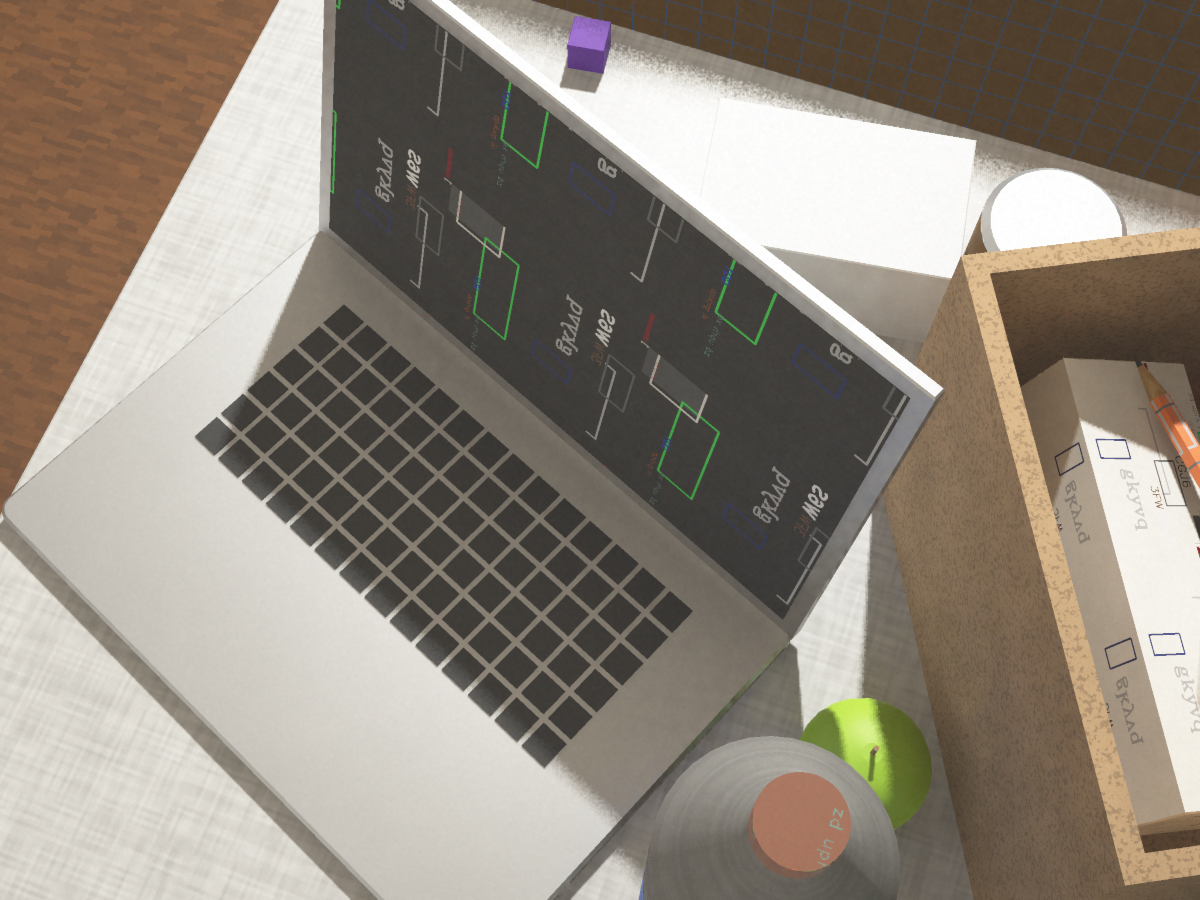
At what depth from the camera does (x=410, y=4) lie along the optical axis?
0.720 metres

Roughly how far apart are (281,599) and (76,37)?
1.470 m

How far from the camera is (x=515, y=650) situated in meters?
0.809

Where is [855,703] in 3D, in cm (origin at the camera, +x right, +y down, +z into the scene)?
(12.3, 12.2, 76.2)

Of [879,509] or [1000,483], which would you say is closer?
[1000,483]

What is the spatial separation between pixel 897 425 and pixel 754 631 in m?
0.193

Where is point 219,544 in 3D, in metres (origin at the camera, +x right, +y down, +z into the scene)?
(-0.201, 0.050, 0.832)

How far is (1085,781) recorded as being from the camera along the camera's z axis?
0.591 meters

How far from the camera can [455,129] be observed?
753 millimetres

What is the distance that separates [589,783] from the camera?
2.571 feet

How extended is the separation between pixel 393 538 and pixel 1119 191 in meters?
0.473

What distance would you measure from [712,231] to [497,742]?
0.287m

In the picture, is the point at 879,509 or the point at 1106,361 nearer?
the point at 1106,361

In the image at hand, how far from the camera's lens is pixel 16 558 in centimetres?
84.1

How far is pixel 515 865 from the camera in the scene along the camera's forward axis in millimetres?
768

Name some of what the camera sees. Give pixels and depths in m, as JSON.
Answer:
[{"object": "laptop", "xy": [480, 475], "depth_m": 0.847}]

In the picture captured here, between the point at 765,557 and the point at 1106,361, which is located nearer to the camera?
the point at 1106,361

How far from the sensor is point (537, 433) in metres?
0.858
